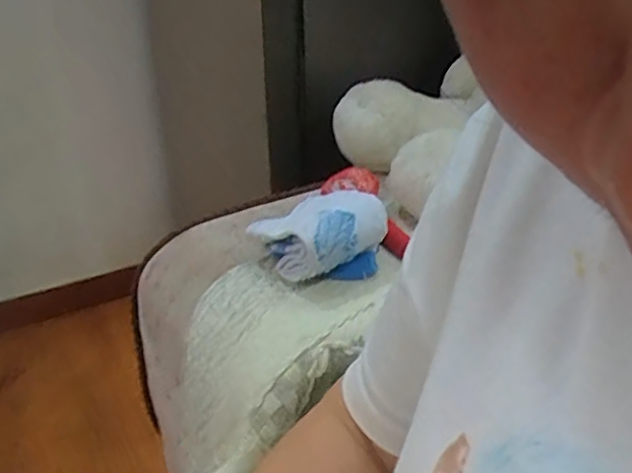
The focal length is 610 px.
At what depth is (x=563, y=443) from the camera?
19.3 cm

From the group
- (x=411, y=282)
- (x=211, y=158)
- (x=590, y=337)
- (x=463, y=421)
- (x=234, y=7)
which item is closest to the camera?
(x=590, y=337)

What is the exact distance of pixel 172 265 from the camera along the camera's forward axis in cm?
64.1

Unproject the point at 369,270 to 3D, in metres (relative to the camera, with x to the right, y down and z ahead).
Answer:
(0.051, 0.032, 0.574)

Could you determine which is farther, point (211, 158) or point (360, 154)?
point (211, 158)

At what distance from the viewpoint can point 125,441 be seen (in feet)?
3.535

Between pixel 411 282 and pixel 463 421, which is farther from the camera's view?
pixel 411 282

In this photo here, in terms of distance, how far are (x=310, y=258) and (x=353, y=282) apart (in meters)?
0.050

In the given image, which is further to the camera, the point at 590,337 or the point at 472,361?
the point at 472,361

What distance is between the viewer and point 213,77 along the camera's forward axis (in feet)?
3.446

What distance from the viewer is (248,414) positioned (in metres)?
0.472

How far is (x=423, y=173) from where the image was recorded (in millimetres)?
616

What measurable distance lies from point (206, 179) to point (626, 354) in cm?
120.0

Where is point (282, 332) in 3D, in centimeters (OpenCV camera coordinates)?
(-2.8, 8.1, 51.1)

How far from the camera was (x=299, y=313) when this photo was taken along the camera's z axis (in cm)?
52.8

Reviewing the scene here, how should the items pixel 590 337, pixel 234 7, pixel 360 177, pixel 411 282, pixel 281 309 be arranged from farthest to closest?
pixel 234 7 > pixel 360 177 > pixel 281 309 > pixel 411 282 > pixel 590 337

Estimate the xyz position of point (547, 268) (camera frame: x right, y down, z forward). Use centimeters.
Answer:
(8.3, 1.1, 21.6)

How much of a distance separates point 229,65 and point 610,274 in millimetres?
968

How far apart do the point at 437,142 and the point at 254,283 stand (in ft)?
0.805

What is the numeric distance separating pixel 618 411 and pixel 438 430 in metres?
0.065

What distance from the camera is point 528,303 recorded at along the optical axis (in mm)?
217

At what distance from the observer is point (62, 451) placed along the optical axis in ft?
3.355

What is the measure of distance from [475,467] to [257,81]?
3.434 ft
